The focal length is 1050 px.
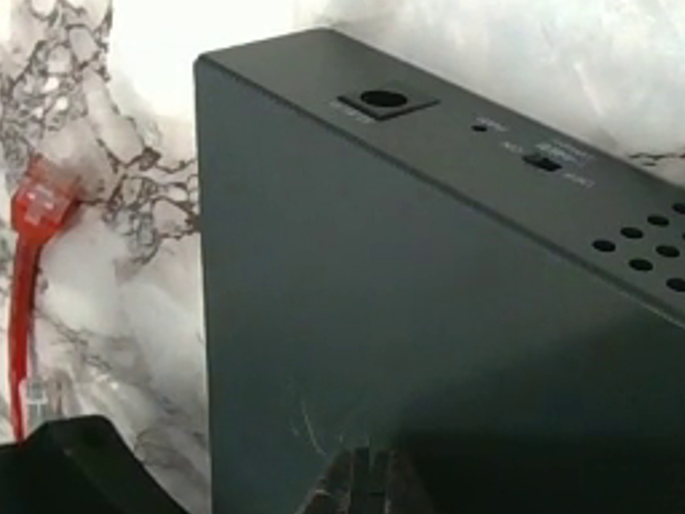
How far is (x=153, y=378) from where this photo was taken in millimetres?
269

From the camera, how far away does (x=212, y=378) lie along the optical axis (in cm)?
18.7

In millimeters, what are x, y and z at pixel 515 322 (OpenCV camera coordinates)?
(20, 8, 120)

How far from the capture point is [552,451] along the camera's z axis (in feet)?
0.397

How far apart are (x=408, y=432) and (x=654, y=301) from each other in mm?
50

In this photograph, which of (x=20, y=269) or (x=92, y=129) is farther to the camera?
(x=20, y=269)

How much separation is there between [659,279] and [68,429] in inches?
7.13

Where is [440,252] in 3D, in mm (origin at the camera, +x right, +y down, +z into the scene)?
(12, 0, 127)

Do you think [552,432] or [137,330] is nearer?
[552,432]

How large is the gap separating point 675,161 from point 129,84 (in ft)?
0.447

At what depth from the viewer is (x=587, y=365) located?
11.3cm

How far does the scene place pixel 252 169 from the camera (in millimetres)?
154

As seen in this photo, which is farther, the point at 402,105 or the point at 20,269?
the point at 20,269

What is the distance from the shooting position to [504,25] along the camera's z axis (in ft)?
0.468

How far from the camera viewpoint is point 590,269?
10.9 cm

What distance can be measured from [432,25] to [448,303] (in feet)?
0.151

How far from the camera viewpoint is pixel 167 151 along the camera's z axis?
226mm

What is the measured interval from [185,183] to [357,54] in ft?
0.243

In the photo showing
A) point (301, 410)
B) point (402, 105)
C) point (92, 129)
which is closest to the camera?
point (402, 105)

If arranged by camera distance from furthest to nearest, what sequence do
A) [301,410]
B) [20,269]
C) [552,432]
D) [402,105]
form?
1. [20,269]
2. [301,410]
3. [402,105]
4. [552,432]

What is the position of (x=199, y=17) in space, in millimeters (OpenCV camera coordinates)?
(-26, -44, 201)

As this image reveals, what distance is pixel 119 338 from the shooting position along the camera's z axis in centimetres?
27.7
